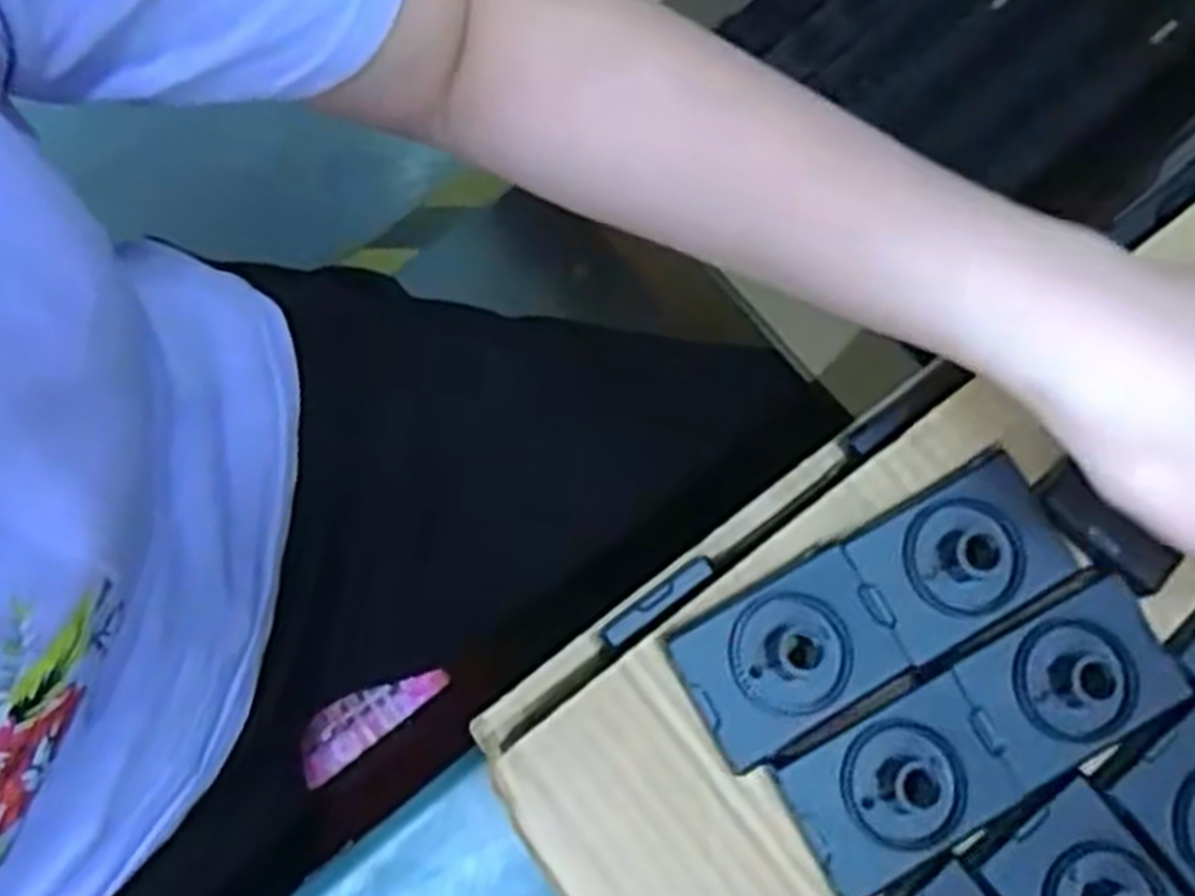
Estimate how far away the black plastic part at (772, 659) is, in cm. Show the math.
Edge pixels: (698, 712), (870, 608)
Physical size ~ 5.6 cm
Size in pixels = sqrt((870 - 698)**2 + (712 - 608)**2) = 201 px
Focal length ~ 1080 px
Depth = focal length * physical size / size in pixels = 1080 * 5.6 / 201 = 30.1 cm
